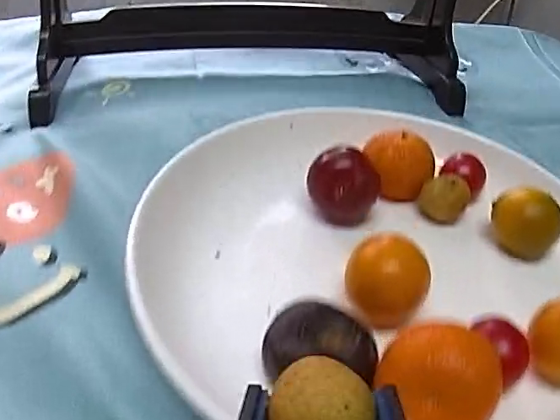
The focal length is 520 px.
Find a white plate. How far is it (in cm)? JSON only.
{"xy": [227, 239], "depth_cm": 26.0}
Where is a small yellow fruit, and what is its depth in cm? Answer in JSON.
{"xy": [320, 407], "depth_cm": 10.9}
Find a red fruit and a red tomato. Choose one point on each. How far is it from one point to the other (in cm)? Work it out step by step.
Red fruit: at (344, 182), depth ≈ 26.3 cm
Red tomato: at (513, 350), depth ≈ 19.8 cm
Gap in the image plane ≈ 10.1 cm
Depth gap = 26.3 - 19.8 = 6.5 cm
Distance = sqrt(gap in the image plane^2 + depth gap^2) = sqrt(10.1^2 + 6.5^2) = 12.0 cm
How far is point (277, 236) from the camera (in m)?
0.269
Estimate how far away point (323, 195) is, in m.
0.267
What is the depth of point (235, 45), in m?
0.415
